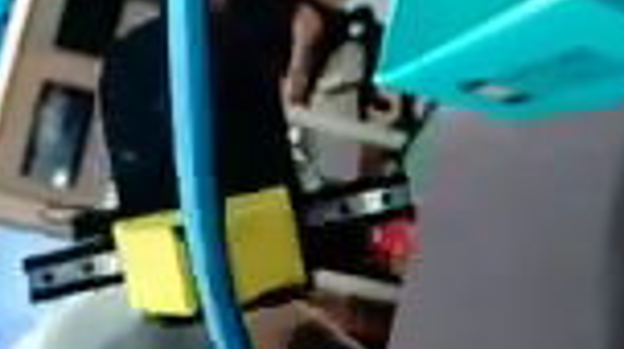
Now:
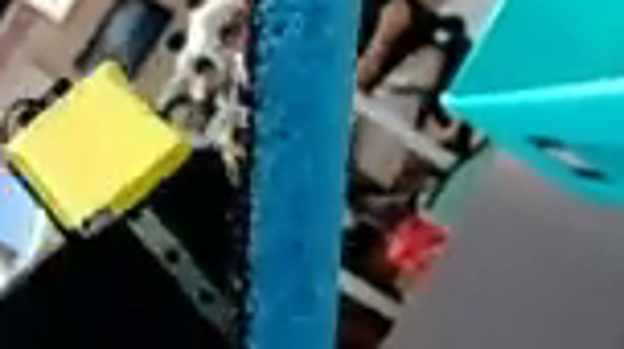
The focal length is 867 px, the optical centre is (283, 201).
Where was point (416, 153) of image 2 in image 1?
[369, 143]
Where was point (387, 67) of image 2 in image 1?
[316, 74]
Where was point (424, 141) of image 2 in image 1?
[372, 129]
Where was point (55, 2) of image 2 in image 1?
out of view
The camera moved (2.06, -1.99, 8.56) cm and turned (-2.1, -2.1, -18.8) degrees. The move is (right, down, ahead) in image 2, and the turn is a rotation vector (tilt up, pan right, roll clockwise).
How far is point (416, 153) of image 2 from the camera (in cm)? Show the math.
In image 1: (369, 143)
Lens distortion: small
Corrected for the turn = (369, 143) rotated by (2.1, 2.1, 18.8) degrees = (420, 147)
Parallax in y = 147 - 153 = -6 px, too small to triangulate
Depth by eye ~ 271.7 cm
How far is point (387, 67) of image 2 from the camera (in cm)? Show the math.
In image 1: (316, 74)
Lens distortion: small
Corrected for the turn = (316, 74) rotated by (2.1, 2.1, 18.8) degrees = (392, 64)
Parallax in x = 392 - 387 = 5 px, too small to triangulate
Depth by eye ~ 293.2 cm
